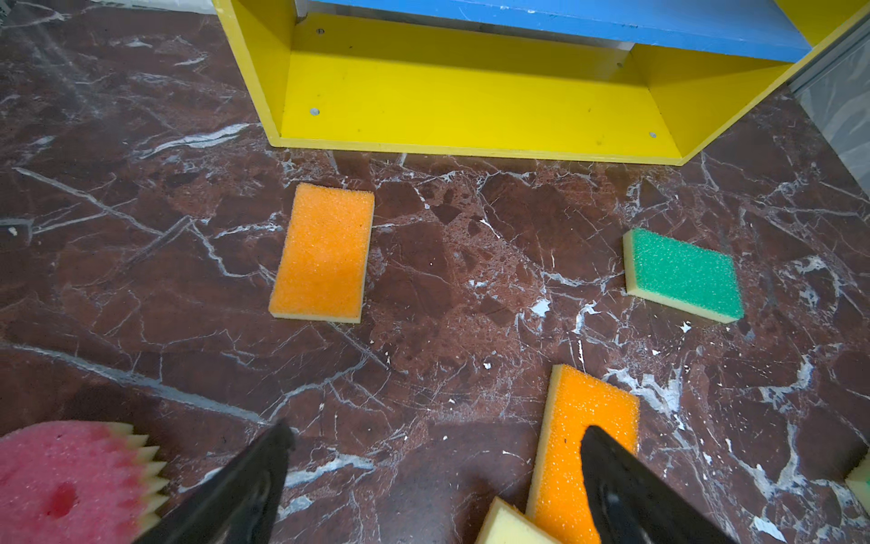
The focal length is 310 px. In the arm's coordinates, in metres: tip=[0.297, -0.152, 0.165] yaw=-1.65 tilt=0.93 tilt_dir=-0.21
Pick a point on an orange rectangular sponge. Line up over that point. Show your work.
Orange rectangular sponge: pixel (321, 270)
Going straight down, the gripper lands at: (395, 435)
Error right in the image: about -0.069 m
Error up in the image: about 0.115 m
Image right, in the arm's axes = (cos(yaw), sin(yaw)) = (cos(-1.65), sin(-1.65)) = (-0.079, -0.997)
Image up, in the arm's axes = (-sin(yaw), cos(yaw)) = (0.997, -0.079)
Move = error right * image right + error up * image up = -0.069 * (-0.079, -0.997) + 0.115 * (0.997, -0.079) = (0.120, 0.060) m
New position = tip + move = (0.297, -0.152) + (0.120, 0.060) = (0.417, -0.092) m
Distance to move = sqrt(0.120^2 + 0.060^2) = 0.134 m
Already lined up (within 0.02 m)? 0.134 >= 0.02, so no
